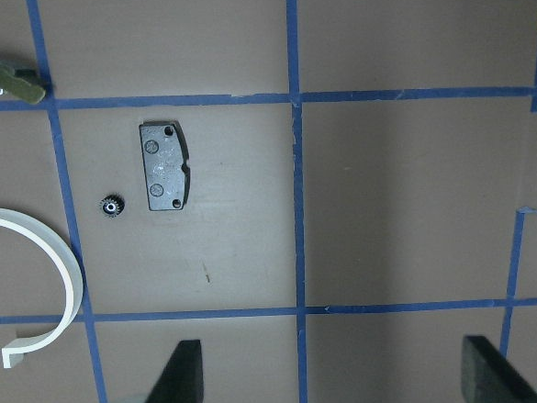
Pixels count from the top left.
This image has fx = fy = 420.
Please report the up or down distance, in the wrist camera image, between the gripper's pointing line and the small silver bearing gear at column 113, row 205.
16 mm up
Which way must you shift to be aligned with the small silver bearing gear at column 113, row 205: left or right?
Left
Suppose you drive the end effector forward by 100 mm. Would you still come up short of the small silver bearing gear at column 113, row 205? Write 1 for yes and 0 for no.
1
